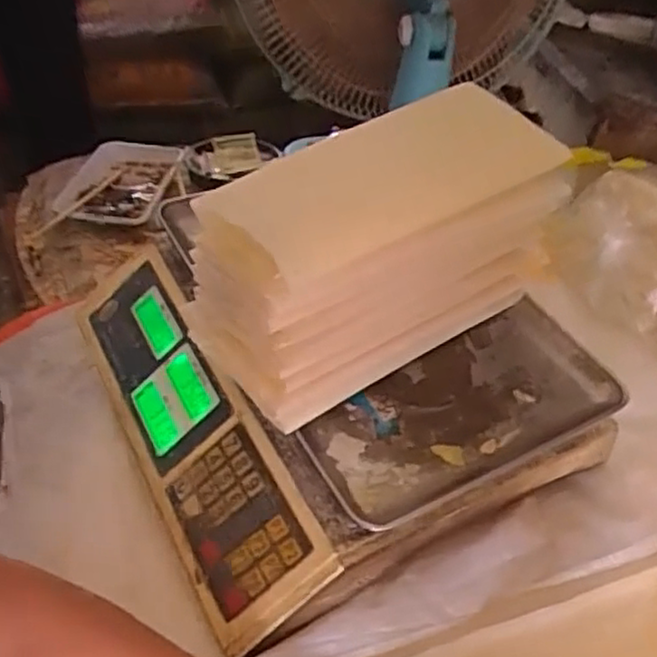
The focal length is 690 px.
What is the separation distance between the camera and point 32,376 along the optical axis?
652mm

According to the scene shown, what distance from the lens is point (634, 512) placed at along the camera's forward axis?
20.82 inches

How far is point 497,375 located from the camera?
508 mm

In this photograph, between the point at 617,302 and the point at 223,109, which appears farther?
the point at 223,109

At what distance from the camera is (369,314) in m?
0.450

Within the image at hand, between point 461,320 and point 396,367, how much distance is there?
0.231ft

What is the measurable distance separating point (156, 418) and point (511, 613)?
29.1 cm

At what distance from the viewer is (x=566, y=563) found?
500mm

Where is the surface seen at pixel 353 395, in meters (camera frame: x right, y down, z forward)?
(0.017, 0.046, 0.466)

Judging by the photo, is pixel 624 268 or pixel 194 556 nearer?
pixel 194 556

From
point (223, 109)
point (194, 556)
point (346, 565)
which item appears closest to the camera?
point (346, 565)

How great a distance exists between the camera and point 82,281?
2.538 feet

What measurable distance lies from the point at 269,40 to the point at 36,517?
59.1 centimetres

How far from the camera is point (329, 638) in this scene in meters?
0.440

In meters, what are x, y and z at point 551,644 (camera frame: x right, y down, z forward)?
(0.151, 0.214, 0.466)

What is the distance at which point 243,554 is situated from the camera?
0.443 meters

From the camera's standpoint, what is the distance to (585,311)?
68.8 cm

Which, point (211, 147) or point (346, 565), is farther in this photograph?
point (211, 147)

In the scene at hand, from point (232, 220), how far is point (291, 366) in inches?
3.74

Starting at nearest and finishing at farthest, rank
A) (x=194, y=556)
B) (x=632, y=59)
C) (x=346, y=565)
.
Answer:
(x=346, y=565) < (x=194, y=556) < (x=632, y=59)

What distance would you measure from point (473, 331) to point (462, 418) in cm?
8.6

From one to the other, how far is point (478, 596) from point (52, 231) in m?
0.636

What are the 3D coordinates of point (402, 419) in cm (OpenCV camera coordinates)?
(5.0, 6.2, 46.9)
